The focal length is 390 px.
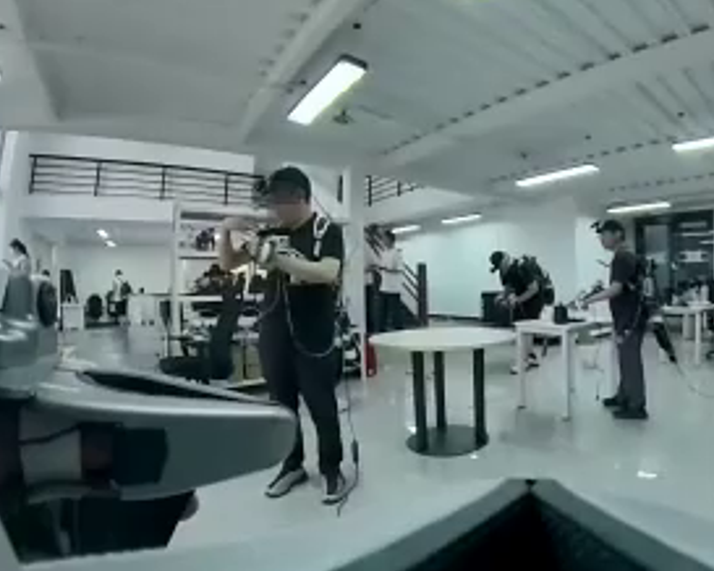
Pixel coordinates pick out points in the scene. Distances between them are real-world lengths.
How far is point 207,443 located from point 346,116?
142.10 inches

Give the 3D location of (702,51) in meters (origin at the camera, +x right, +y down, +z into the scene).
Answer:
(2.149, -1.687, 1.734)

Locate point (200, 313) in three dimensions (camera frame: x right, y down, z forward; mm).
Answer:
(-1600, 269, 4296)

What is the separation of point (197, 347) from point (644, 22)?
14.649 feet

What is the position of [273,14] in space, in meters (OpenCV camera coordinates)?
(-0.689, -1.775, 2.555)

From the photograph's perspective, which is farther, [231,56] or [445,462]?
[231,56]

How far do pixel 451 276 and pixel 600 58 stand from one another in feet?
11.557

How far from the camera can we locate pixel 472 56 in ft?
9.197

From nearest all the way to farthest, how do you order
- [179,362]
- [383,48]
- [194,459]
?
[194,459] < [383,48] < [179,362]

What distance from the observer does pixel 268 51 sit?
3.012m

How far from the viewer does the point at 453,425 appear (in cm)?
287.0

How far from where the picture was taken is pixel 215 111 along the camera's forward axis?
4.125 metres

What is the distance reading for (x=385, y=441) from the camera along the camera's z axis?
275.6 cm

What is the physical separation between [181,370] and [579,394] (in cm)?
355.5

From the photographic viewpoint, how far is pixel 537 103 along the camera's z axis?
308.8cm

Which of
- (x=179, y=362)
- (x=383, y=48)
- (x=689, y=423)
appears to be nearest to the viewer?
(x=689, y=423)

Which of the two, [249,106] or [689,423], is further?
[249,106]

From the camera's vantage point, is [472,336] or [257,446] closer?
[257,446]

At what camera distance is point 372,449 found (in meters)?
2.647

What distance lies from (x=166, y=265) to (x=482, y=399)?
3753 millimetres

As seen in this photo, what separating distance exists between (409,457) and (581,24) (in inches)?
123.56

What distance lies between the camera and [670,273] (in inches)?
160.28

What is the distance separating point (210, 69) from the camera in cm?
331.9
